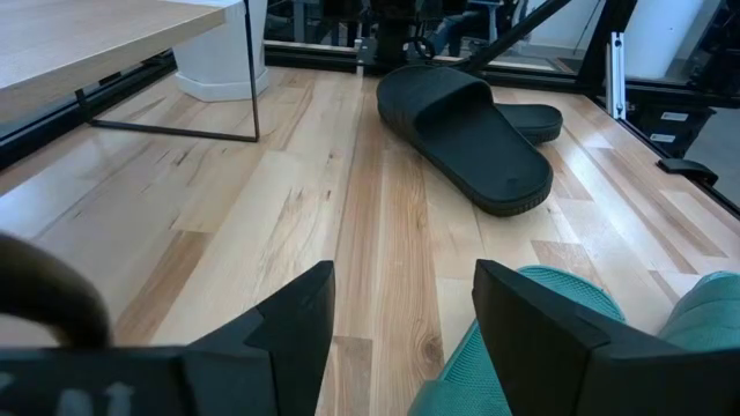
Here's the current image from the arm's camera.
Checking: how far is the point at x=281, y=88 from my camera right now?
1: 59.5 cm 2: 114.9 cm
1: 59.5 cm

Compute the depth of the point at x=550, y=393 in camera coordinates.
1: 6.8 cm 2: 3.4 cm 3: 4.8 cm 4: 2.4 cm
1: 6.8 cm

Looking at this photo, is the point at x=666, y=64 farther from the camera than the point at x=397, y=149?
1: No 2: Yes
2: Yes

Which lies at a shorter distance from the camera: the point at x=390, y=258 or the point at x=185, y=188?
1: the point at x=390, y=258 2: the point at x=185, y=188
1: the point at x=390, y=258

